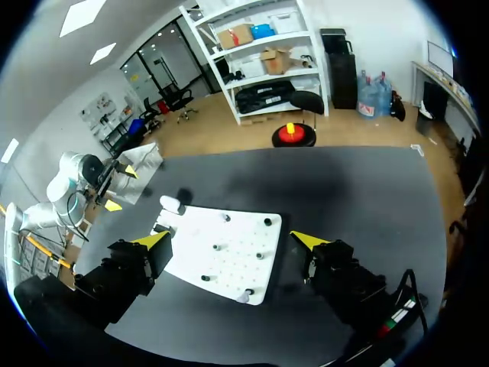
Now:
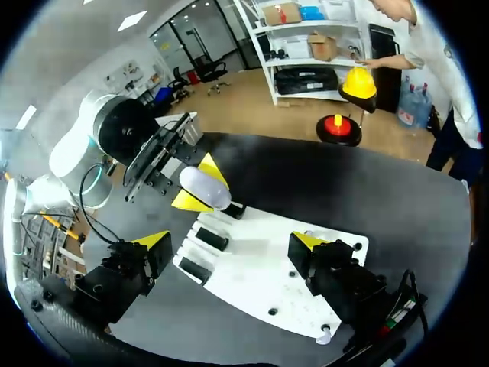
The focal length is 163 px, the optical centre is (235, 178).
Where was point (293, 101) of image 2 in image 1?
[254, 118]
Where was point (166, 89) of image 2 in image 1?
[138, 120]
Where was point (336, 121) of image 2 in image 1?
[289, 130]
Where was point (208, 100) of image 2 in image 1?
[178, 128]
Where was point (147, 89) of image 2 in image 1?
[121, 121]
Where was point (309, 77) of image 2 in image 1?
[267, 93]
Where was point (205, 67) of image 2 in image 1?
[174, 96]
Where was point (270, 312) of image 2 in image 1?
[204, 278]
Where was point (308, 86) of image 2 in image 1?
[267, 102]
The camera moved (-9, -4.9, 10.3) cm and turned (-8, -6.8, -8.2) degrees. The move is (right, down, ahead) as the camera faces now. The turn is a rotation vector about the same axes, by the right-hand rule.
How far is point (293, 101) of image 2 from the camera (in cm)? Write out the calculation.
In image 1: (254, 118)
Lens distortion: too large to triangulate
Depth by eye ~ 170.4 cm
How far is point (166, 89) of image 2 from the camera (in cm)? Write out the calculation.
In image 1: (138, 120)
Lens distortion: too large to triangulate
Depth by eye ~ 324.6 cm
